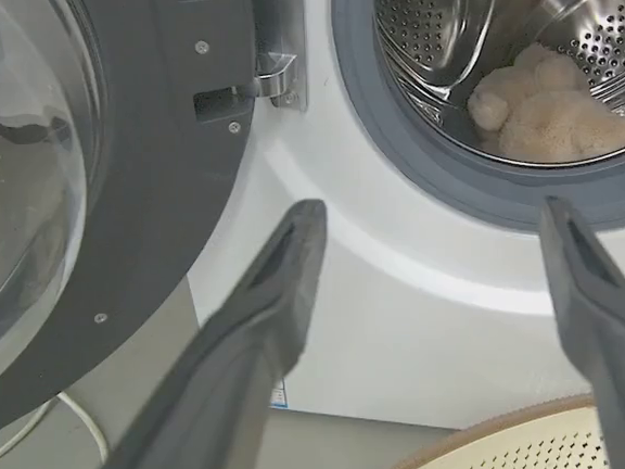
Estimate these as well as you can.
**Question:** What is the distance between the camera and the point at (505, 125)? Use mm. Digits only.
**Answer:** 583

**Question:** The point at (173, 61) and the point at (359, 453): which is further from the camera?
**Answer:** point at (359, 453)

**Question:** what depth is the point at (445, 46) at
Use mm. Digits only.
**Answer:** 716

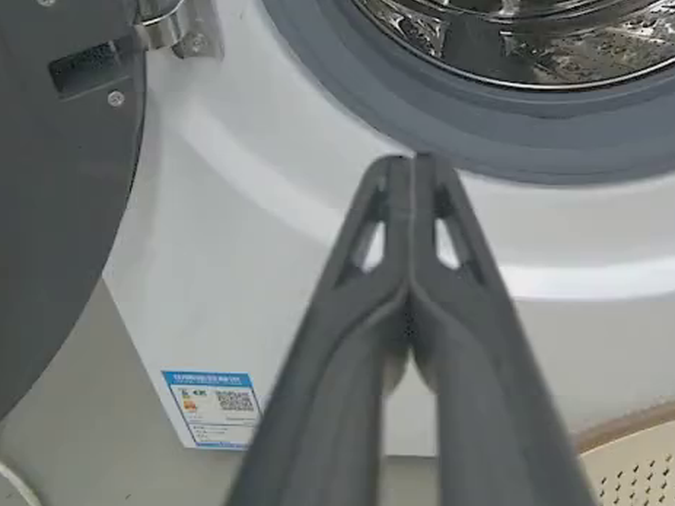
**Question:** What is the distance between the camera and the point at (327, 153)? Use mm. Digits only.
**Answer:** 430

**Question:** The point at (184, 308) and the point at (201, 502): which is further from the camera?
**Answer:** point at (201, 502)

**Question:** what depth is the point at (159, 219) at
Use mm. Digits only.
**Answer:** 463

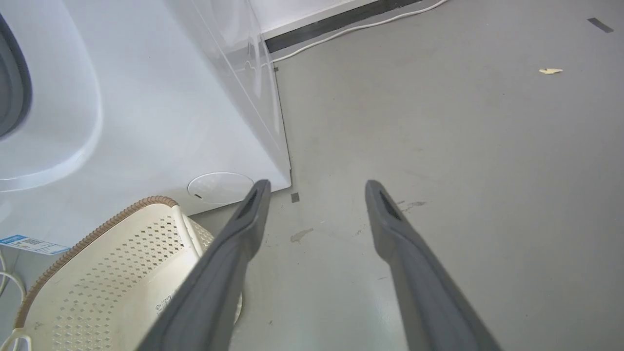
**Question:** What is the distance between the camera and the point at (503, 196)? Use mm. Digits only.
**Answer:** 396

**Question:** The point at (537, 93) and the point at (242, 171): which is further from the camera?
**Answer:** point at (537, 93)

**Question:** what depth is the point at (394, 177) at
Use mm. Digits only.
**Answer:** 464

